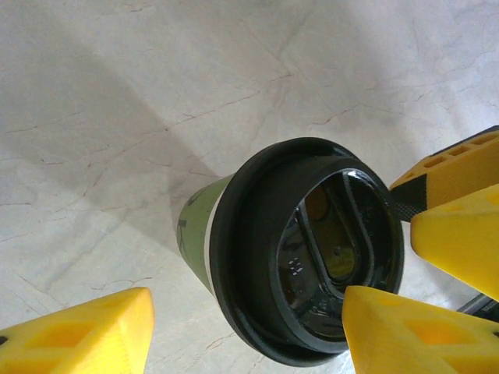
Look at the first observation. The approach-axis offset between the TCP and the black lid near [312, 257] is 16 millimeters.
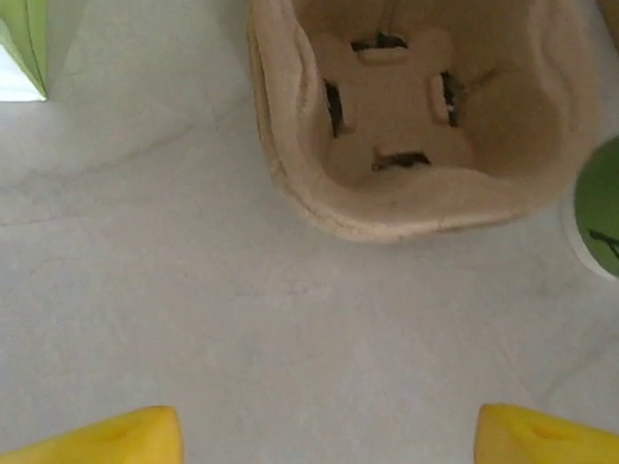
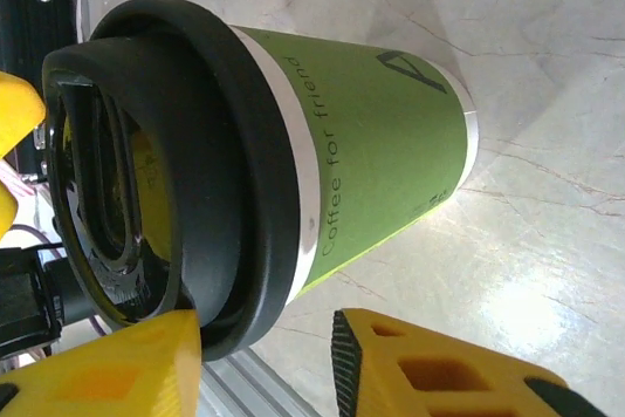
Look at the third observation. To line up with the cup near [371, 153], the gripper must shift right.
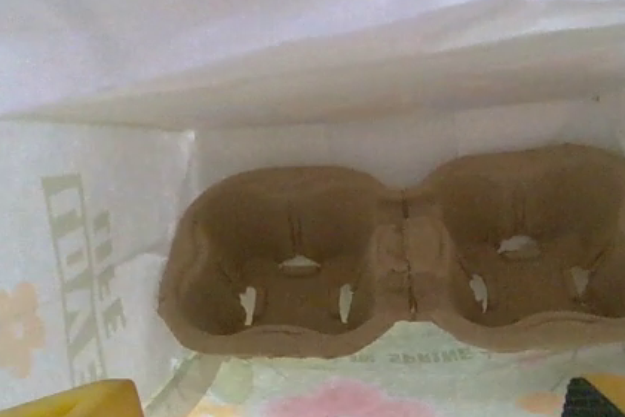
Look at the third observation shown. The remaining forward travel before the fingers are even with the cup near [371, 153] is 30 millimeters.
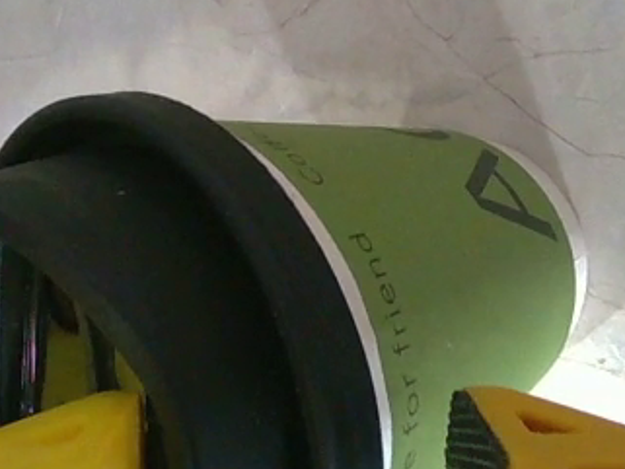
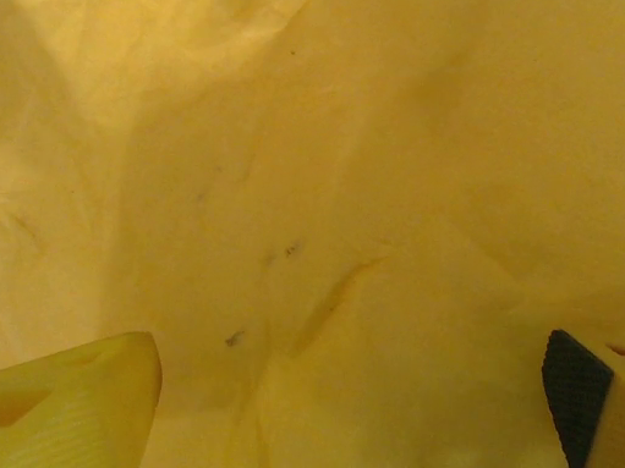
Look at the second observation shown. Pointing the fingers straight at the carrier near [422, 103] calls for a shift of 37 millimeters right and 25 millimeters up.
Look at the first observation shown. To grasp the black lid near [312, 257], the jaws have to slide right.
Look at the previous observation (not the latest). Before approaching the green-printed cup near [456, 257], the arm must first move 24 millimeters right and 3 millimeters up.
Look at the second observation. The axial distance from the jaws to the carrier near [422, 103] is 138 millimeters.
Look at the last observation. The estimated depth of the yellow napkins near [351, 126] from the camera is 96 millimeters.
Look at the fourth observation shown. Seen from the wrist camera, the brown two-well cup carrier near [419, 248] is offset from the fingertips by 30 millimeters right.
